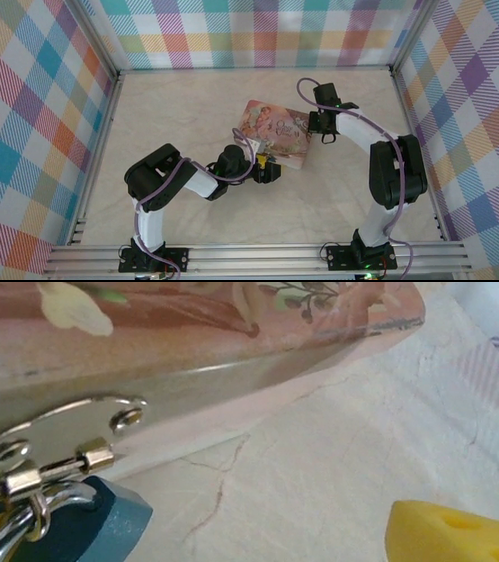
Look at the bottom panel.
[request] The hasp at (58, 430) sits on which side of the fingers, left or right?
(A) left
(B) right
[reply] A
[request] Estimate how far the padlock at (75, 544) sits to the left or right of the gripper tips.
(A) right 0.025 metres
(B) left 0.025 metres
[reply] B
